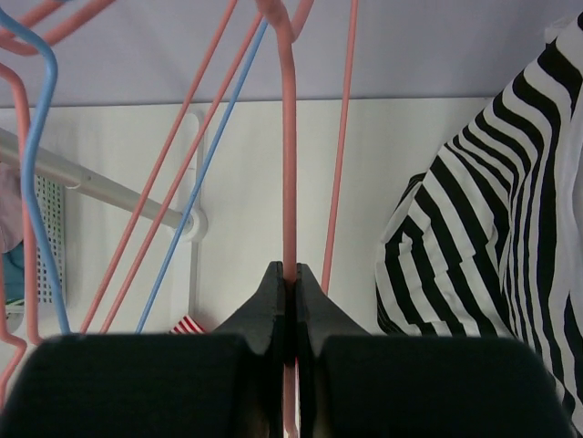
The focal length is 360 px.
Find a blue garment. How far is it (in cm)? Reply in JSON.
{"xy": [13, 259], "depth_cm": 53.2}
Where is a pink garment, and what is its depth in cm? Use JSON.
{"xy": [11, 204], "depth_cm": 51.8}
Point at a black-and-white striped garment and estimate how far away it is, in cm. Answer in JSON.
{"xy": [480, 255], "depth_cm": 46.6}
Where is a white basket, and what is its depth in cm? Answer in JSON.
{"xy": [49, 192], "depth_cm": 55.9}
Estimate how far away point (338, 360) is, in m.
0.033
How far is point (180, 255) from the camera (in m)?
0.536
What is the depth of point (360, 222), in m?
0.516
